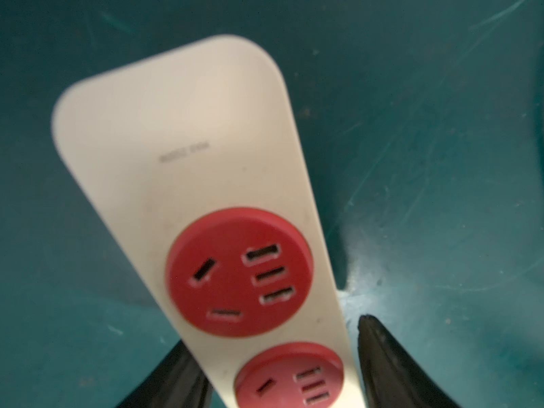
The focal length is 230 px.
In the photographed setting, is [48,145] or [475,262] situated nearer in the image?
[48,145]

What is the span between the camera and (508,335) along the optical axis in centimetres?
11.9

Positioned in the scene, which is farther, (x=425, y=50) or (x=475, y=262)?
(x=475, y=262)

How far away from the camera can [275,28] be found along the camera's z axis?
0.207 feet

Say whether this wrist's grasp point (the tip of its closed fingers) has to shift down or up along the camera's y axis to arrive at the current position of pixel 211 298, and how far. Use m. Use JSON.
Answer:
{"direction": "up", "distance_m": 0.025}

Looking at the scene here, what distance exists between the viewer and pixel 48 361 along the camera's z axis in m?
0.102

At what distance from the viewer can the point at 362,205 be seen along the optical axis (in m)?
0.085

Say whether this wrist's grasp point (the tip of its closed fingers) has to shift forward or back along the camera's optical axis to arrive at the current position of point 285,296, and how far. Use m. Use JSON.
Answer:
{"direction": "back", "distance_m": 0.032}

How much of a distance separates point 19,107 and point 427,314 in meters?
0.170

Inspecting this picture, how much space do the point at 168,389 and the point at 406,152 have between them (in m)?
0.099

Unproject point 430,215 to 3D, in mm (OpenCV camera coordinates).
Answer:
(65, 4, 88)

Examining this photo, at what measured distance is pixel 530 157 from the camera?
0.268 feet

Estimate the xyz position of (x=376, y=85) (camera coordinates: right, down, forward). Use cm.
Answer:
(3.4, -3.5, 7.0)

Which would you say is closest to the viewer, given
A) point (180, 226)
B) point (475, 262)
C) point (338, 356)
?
point (180, 226)

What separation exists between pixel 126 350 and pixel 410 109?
0.465 feet

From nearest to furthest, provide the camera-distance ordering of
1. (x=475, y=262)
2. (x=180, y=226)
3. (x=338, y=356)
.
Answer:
1. (x=180, y=226)
2. (x=338, y=356)
3. (x=475, y=262)

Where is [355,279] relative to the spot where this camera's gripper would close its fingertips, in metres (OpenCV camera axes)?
(0.029, -0.017, 0.002)

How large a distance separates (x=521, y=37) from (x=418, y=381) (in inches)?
4.10

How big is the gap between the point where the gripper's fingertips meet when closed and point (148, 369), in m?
0.067

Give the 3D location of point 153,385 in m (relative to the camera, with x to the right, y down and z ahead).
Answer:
(-0.031, 0.045, 0.065)

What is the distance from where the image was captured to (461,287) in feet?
0.341

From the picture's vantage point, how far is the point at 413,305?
10.6cm

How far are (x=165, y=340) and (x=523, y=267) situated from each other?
16.9 cm

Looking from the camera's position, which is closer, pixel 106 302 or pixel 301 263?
pixel 301 263

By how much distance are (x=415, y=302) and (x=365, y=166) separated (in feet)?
0.237

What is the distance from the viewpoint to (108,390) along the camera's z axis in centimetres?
11.2

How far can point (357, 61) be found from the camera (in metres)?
0.067
